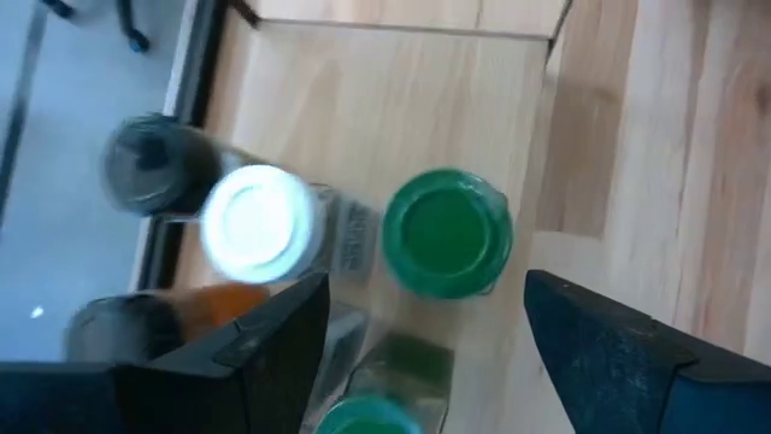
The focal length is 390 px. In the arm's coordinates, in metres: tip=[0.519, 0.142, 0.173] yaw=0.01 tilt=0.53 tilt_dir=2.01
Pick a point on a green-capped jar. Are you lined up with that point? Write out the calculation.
Green-capped jar: pixel (448, 235)
Going straight down, the gripper lands at: (433, 285)
Gap right in the image ≈ 0.006 m
Gap up in the image ≈ 0.016 m
Image right, in the arm's axes = (cos(yaw), sin(yaw)) = (cos(0.01), sin(0.01)) = (1.000, 0.010)
Image up, in the arm's axes = (-sin(yaw), cos(yaw)) = (-0.010, 1.000)
Move = gap right * image right + gap up * image up = 0.006 * (1.000, 0.010) + 0.016 * (-0.010, 1.000) = (0.006, 0.016) m
Goal = tip + move = (0.519, 0.142) + (0.006, 0.016) = (0.525, 0.158) m
Distance to move = sqrt(0.006^2 + 0.016^2) = 0.017 m
Lined up (within 0.02 m)? 0.017 < 0.02, so yes
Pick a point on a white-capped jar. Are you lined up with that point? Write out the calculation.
White-capped jar: pixel (257, 223)
Going straight down, the gripper lands at: (433, 285)
Gap right in the image ≈ -0.064 m
Gap up in the image ≈ 0.022 m
Image right, in the arm's axes = (cos(yaw), sin(yaw)) = (cos(0.01), sin(0.01)) = (1.000, 0.010)
Image up, in the arm's axes = (-sin(yaw), cos(yaw)) = (-0.010, 1.000)
Move = gap right * image right + gap up * image up = -0.064 * (1.000, 0.010) + 0.022 * (-0.010, 1.000) = (-0.064, 0.021) m
Goal = tip + move = (0.519, 0.142) + (-0.064, 0.021) = (0.455, 0.163) m
Distance to move = sqrt((-0.064)^2 + 0.021^2) = 0.067 m
Lined up (within 0.02 m)? 0.067 >= 0.02, so no
